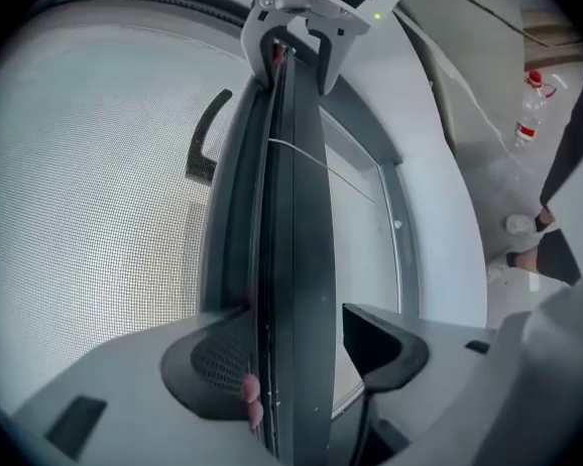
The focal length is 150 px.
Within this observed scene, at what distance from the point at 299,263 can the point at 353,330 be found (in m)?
0.06

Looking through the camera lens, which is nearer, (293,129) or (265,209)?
(265,209)

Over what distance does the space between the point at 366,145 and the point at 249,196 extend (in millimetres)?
702

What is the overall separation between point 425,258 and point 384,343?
2.376 feet

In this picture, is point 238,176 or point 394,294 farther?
point 394,294

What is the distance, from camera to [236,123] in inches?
4.34

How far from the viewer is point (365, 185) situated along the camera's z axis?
0.60 meters

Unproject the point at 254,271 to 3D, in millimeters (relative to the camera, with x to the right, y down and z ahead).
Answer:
(-24, 25, 96)

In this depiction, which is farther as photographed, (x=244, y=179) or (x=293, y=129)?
(x=293, y=129)

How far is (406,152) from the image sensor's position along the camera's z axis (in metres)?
0.60

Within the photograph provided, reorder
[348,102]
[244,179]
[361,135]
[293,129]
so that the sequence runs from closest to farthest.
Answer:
[244,179] → [293,129] → [348,102] → [361,135]

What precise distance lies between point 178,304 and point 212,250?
90 millimetres

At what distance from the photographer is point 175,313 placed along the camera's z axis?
0.379 ft

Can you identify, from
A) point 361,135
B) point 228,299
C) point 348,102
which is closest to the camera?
point 228,299

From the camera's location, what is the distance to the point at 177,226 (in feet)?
0.45

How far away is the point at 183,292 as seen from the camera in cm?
12.5

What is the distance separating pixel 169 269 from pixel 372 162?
86.0 cm

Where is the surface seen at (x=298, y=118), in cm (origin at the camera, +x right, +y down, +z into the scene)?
(0.6, -12.3, 14.1)

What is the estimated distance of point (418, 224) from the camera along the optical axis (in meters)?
0.57

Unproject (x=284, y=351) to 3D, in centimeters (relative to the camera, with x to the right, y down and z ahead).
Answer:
(-0.6, 9.2, 10.0)

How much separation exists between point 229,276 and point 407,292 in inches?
28.96

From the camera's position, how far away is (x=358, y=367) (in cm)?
6.3

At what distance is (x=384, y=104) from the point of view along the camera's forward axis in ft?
1.31
